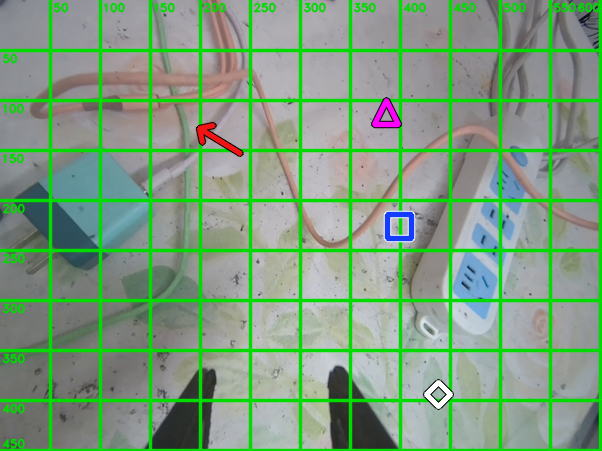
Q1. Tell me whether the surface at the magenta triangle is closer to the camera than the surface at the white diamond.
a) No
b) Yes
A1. a

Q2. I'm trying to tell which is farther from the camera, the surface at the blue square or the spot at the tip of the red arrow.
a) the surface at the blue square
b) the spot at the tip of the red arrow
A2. a

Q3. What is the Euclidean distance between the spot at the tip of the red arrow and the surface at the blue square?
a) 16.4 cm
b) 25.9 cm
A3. a

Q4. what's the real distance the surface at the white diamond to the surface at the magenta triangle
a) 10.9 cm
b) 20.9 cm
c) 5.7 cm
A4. b

